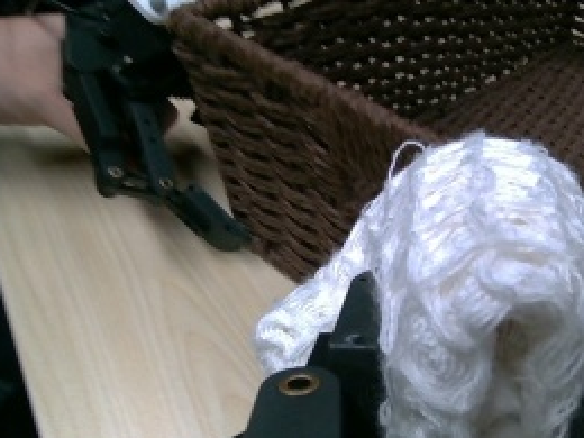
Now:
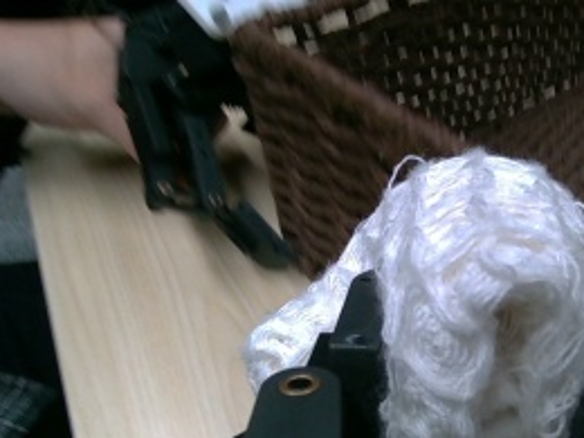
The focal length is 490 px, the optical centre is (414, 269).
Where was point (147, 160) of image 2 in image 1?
[96, 147]
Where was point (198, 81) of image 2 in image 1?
[144, 72]
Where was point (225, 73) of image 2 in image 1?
[168, 59]
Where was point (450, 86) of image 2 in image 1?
[390, 75]
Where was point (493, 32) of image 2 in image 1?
[427, 22]
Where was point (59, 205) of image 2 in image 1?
[10, 200]
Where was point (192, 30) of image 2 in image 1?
[132, 18]
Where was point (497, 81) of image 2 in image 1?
[437, 70]
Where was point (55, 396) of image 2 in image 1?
[13, 389]
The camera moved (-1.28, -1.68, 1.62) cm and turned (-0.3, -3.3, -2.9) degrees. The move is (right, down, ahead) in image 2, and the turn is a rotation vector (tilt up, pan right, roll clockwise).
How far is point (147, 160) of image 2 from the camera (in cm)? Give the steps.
Match in image 1: (96, 147)
Lens distortion: small
Corrected for the turn = (96, 147) rotated by (0.3, 3.3, 2.9) degrees = (141, 134)
Shift in y = 134 - 160 = -26 px
Pixels from centre = 134 - 269 = -135 px
Depth = (focal length · move down - pixels from centre · move ahead) / shift = (490 · (-1.68) - (-135) · 1.62) / (-26) = (-823.2 - (-218.7)) / (-26) = -604.5 / (-26) = 23.2 cm
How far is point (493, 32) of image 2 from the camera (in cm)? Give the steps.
Match in image 1: (427, 22)
Lens distortion: small
Corrected for the turn = (427, 22) rotated by (0.3, 3.3, 2.9) degrees = (468, 19)
Shift in x = 468 - 493 = -25 px
Pixels from centre = 468 - 414 = 54 px
Depth = (focal length · move right - pixels from centre · move ahead) / shift = (490 · (-1.28) - 54 · 1.62) / (-25) = (-627.2 - 87.48) / (-25) = -714.68 / (-25) = 28.6 cm
